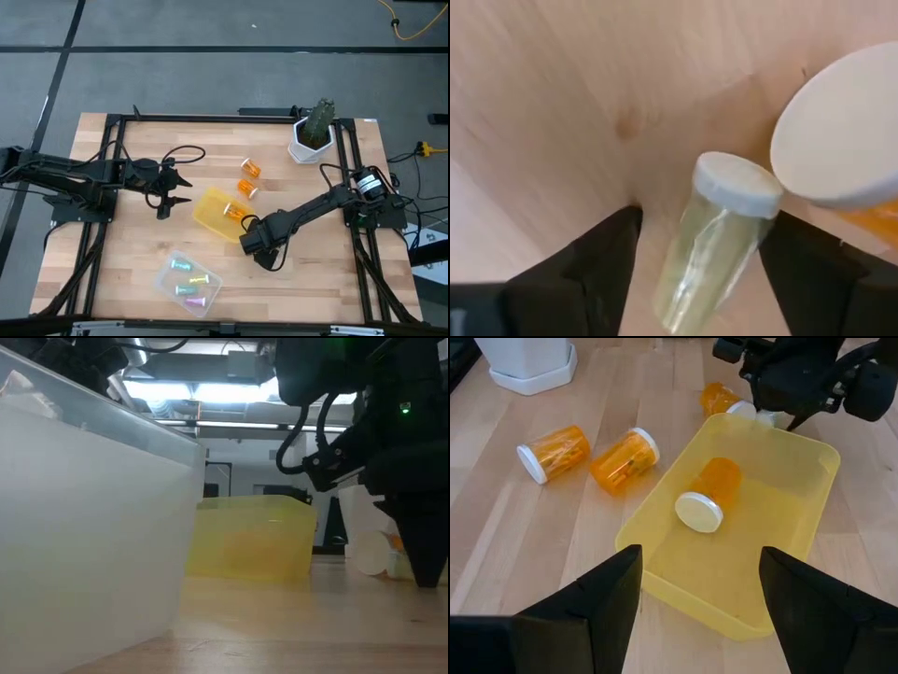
Quick one: is the bin located at column 754, row 534 leftward of the tool tip?
Options: No | Yes
No
What depth would a depth sensor at the camera report for the bin located at column 754, row 534?
Options: 47.1 centimetres | 74.9 centimetres | 18.7 centimetres | 29.7 centimetres
29.7 centimetres
